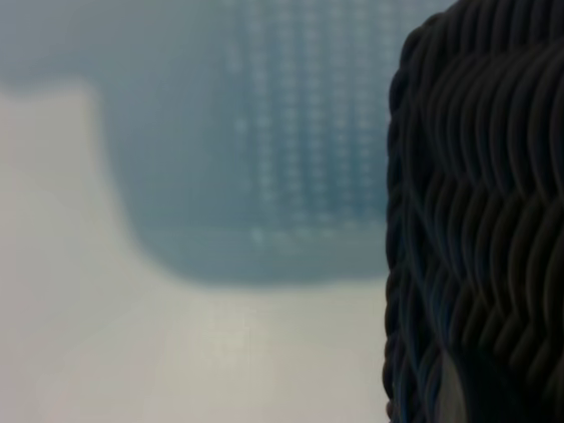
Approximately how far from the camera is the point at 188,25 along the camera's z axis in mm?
202

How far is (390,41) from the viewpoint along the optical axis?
0.754ft

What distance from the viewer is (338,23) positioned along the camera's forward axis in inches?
8.63

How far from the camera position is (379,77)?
23.3 cm

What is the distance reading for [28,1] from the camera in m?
0.18
